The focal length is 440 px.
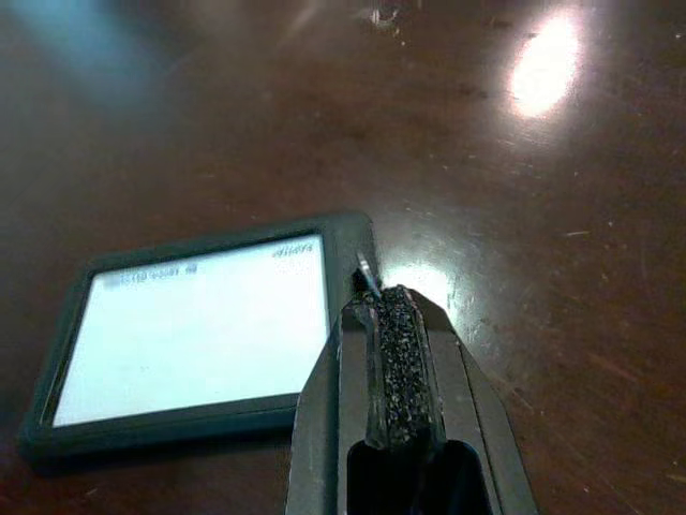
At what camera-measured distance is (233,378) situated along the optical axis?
109 millimetres

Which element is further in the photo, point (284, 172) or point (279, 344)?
point (284, 172)

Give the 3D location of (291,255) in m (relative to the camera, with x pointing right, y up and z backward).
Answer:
(-0.016, -0.002, -0.129)

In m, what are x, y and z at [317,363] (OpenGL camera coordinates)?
(-0.005, -0.021, -0.079)

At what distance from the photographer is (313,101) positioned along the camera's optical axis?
0.179 m

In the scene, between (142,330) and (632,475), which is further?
(142,330)

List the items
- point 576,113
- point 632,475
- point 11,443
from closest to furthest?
point 632,475 < point 11,443 < point 576,113

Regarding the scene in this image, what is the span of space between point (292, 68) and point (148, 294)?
4.73 inches

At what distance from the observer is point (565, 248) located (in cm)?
12.5

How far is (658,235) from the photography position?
12.2 centimetres

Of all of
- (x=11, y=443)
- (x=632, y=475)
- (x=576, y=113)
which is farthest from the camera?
(x=576, y=113)

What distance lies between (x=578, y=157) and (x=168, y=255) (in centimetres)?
13.8

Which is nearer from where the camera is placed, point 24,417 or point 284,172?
point 24,417

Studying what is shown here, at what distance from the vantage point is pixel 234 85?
0.193 m

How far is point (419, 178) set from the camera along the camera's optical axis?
14.8cm

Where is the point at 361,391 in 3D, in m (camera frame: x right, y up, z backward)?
(0.003, -0.023, -0.070)

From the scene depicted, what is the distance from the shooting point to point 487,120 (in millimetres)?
157

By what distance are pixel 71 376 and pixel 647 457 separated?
0.485 ft

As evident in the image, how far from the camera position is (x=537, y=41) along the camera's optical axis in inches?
6.95

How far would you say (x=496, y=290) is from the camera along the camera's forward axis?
0.122 m

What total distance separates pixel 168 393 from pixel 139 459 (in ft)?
0.061

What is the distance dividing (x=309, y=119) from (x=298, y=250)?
68mm
